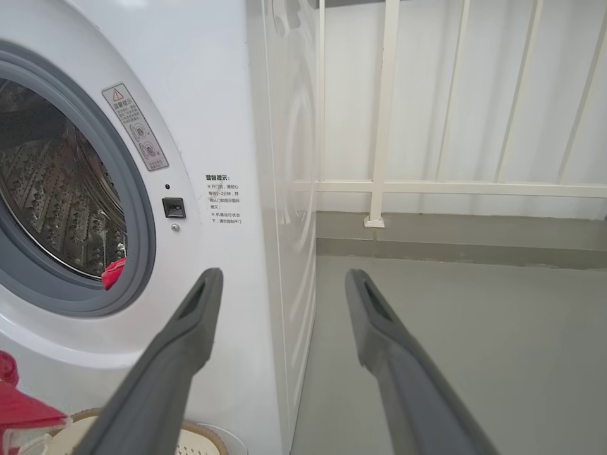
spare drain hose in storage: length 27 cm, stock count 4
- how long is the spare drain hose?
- 27 cm
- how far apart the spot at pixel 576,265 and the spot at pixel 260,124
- Somewhere around 123.6 cm.
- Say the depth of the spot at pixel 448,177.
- Maybe 126.3 cm.
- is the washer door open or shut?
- The washer door is open, with the drum exposed.
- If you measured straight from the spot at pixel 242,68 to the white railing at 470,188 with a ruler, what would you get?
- I'd say 113.6 cm.
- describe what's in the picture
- A gripper's two grey fingers are in front of a white front-loading washing machine with something red at its drum opening, next to a grey floor and a pale railing, with part of a basket and more red material at the lower left.
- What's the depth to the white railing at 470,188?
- Its depth is about 117.6 cm.
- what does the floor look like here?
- It's a plain, smooth grey floor.
